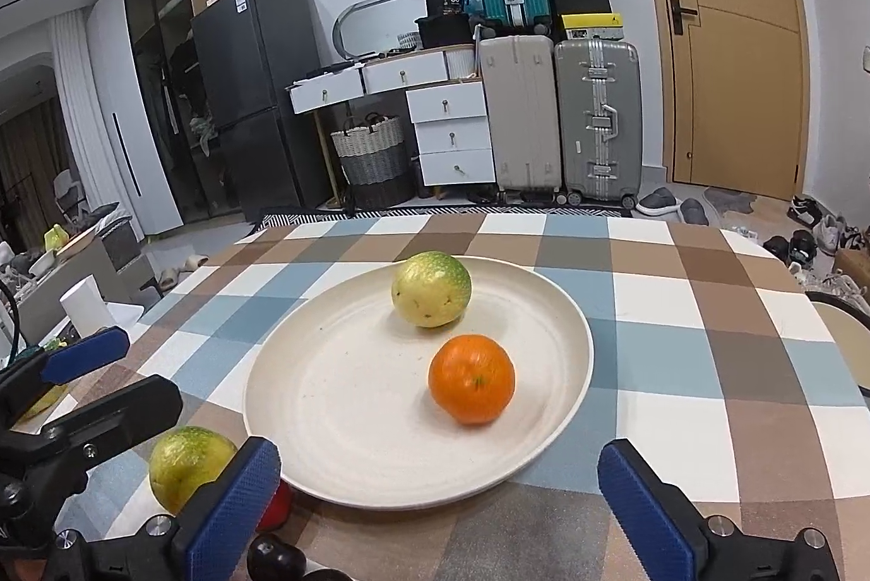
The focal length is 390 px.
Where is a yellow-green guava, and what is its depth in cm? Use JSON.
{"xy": [430, 289], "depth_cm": 25.9}
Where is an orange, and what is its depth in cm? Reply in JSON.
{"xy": [471, 379], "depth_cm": 19.8}
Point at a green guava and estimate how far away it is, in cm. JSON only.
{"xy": [188, 465], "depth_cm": 15.5}
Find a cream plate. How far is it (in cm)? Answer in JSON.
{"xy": [345, 404], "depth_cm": 23.4}
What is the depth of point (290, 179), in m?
2.084
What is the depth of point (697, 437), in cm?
17.4
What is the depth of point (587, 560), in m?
0.140
